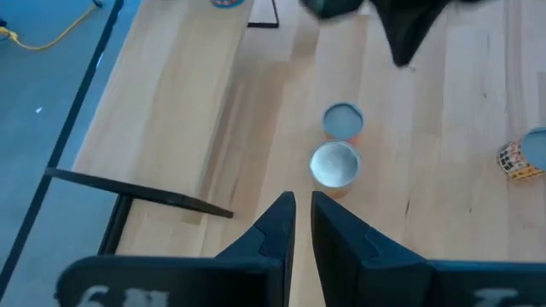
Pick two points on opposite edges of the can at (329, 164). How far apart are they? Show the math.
Physical size: about 6.4 cm
Edge pixels: (312, 155), (355, 178)
Size in the image = sqrt((355 - 312)^2 + (178 - 155)^2) = 49 px
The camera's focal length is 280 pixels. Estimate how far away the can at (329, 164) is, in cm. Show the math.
Depth = focal length * physical size / size in the image = 280 * 6.4 / 49 = 36.6 cm
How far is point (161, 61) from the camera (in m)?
0.413
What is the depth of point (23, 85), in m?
1.904
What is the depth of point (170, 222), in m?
0.492
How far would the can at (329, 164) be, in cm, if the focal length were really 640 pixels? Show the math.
Depth = focal length * physical size / size in the image = 640 * 6.4 / 49 = 83.6 cm
